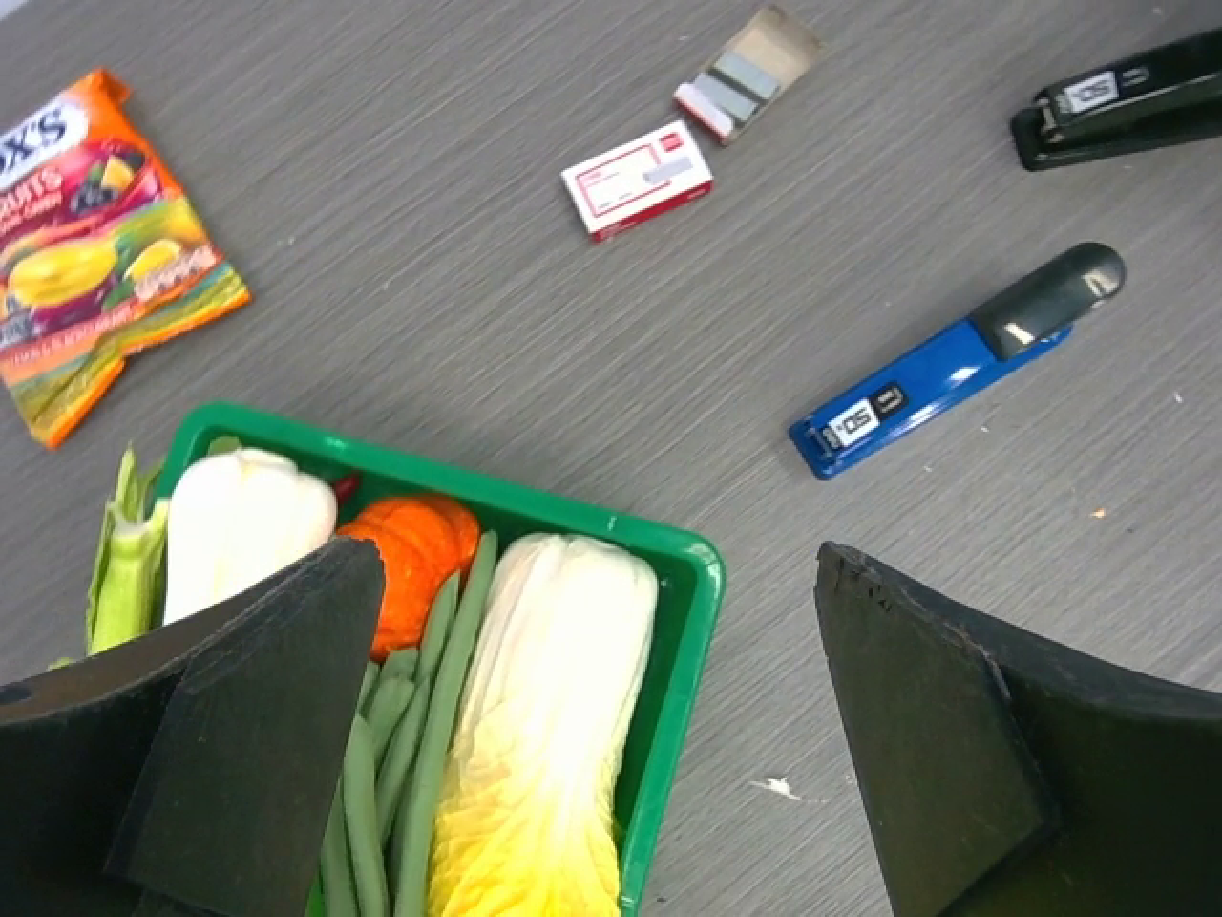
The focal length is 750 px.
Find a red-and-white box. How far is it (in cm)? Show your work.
Pixel: (655, 172)
Edges: (577, 208), (699, 153)
Size in pixels = √((699 − 577)² + (208 − 153)²) = 134 px
True size ≈ 6.9 cm
Distance from the camera = focal length × true size ÷ size in pixels = 750 × 6.9 ÷ 134 = 38.6 cm
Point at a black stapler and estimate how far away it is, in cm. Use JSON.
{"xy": [1152, 100], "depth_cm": 34.5}
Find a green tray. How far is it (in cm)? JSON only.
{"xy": [690, 564], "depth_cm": 30.3}
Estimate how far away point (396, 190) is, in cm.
40.3
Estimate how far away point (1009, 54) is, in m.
0.395
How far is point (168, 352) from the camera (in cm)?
39.6
